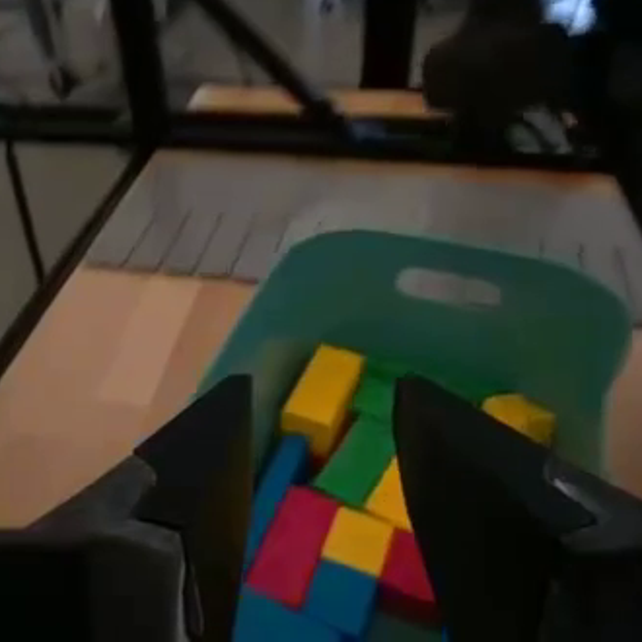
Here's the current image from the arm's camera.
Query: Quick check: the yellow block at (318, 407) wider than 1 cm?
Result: Yep.
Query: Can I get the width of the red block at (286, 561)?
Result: About 2.8 cm.
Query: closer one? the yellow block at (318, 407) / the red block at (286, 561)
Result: The red block.
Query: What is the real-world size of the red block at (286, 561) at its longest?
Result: About 5.9 cm.
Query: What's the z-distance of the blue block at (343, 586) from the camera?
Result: About 30.2 cm.
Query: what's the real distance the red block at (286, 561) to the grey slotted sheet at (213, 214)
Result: About 38.1 cm.
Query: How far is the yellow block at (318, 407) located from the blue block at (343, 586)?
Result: About 10.1 cm.
